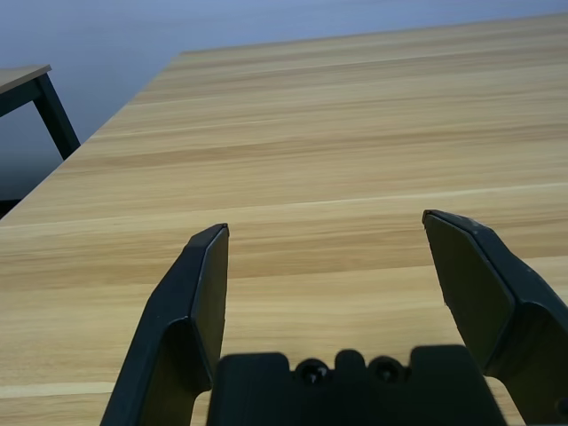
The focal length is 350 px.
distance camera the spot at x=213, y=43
803 millimeters
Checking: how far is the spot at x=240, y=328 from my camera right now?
178 millimeters
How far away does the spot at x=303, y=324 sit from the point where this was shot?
177 millimeters
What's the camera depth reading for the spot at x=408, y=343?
161 millimeters
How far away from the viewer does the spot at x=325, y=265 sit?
208 millimeters
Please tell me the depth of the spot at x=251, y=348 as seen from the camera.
168 millimeters
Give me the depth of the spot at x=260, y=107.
429 millimeters
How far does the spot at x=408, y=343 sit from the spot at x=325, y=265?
65 millimeters
